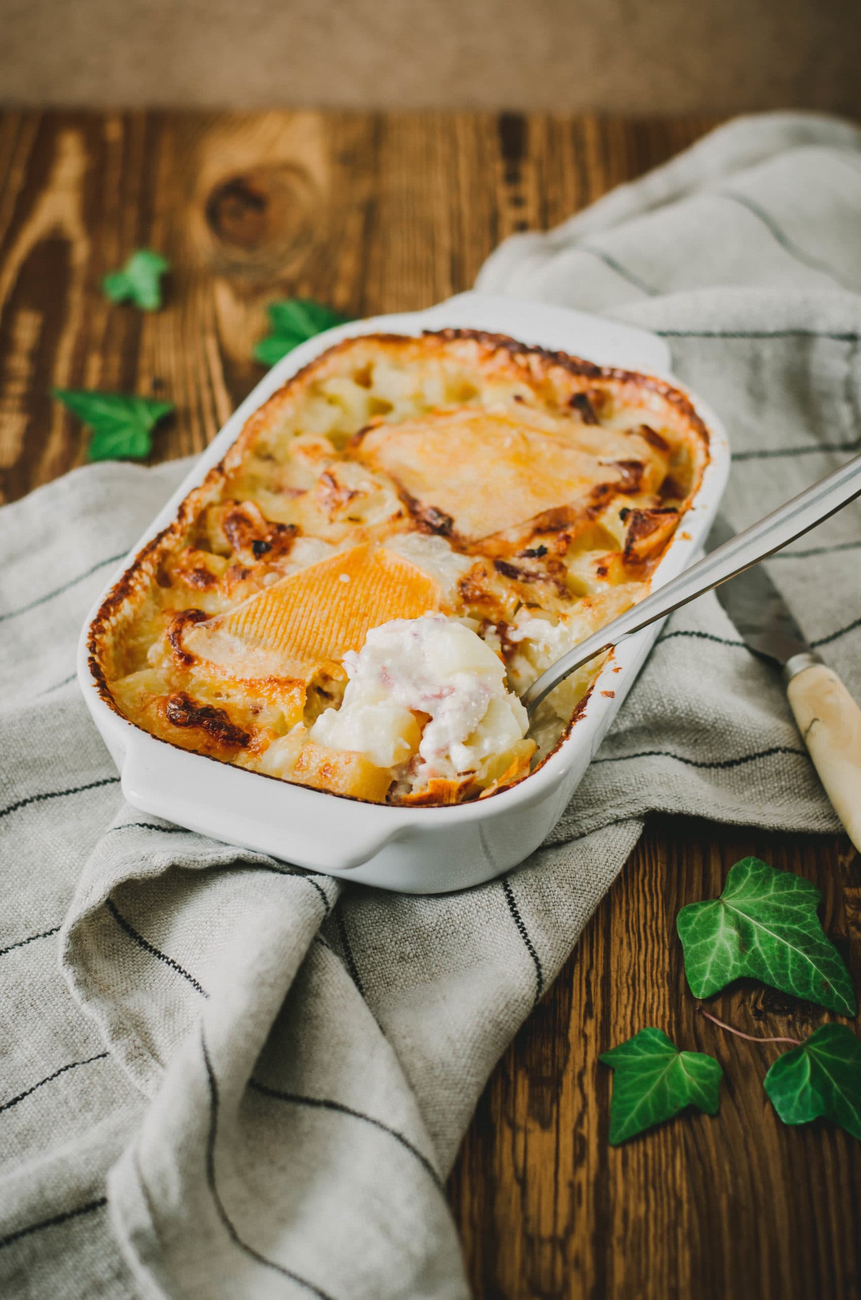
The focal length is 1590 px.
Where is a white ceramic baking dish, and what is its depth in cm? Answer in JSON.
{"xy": [369, 824], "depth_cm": 52.1}
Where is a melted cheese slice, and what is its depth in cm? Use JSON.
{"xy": [493, 465], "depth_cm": 64.3}
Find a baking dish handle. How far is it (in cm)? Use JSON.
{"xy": [255, 808], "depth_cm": 52.9}
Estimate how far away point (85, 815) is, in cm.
61.0
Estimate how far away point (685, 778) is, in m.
0.605
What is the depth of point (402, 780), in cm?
55.1
